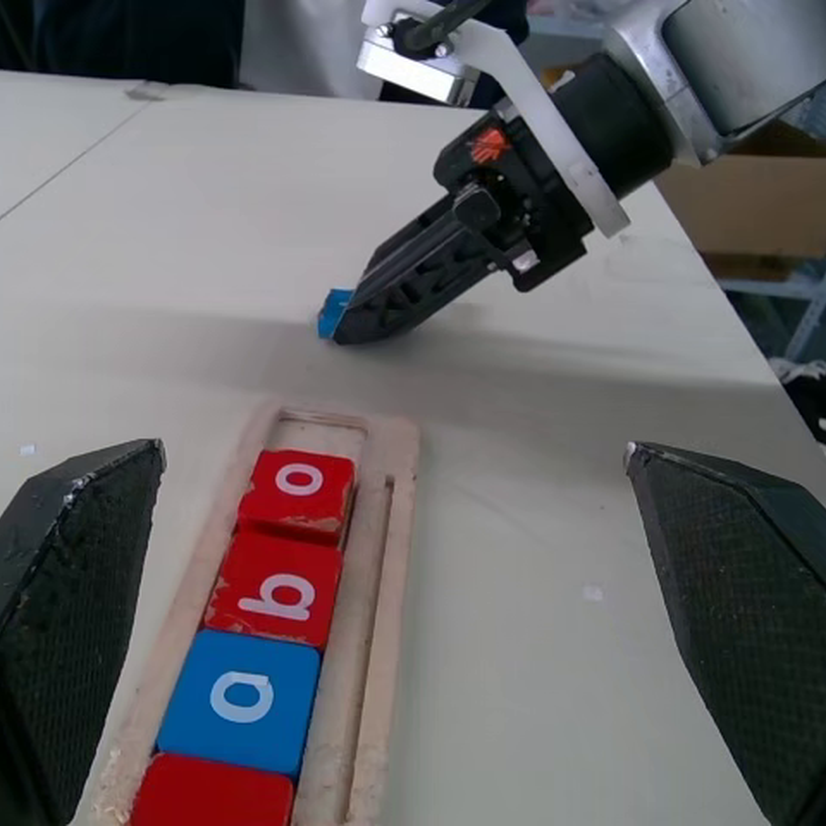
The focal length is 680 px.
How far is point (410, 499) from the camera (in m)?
0.213
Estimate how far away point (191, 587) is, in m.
0.183
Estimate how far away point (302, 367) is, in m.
0.269
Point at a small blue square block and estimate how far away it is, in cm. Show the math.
Location: (243, 692)
Edge pixels: (175, 686), (310, 713)
Size in pixels = sqrt((310 - 175)**2 + (713 - 686)**2) = 138 px
True size ~ 3.2 cm
Distance = focal length * true size / size in pixels = 680 * 3.2 / 138 = 15.8 cm
